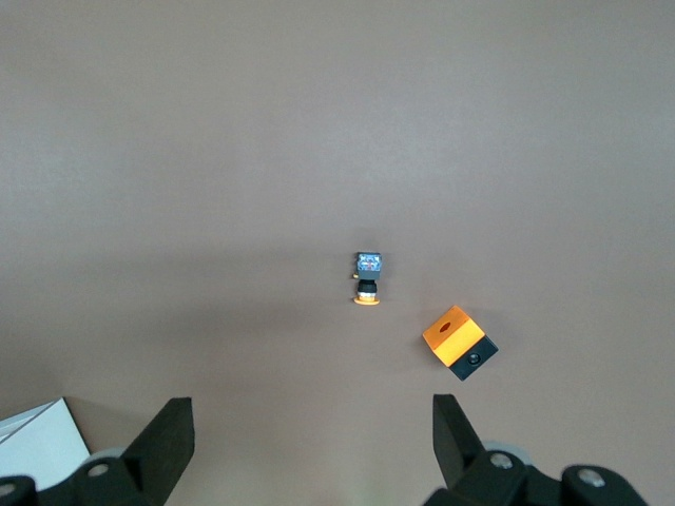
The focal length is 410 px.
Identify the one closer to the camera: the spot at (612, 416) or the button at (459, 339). the button at (459, 339)
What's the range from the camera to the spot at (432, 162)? 610 mm
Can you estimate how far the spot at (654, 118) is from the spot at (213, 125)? 656 mm
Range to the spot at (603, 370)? 664 mm
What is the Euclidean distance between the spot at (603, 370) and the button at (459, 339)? 288 mm
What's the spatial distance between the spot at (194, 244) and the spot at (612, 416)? 738 mm
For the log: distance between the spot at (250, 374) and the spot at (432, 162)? 436 mm
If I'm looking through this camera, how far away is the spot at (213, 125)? 596 mm
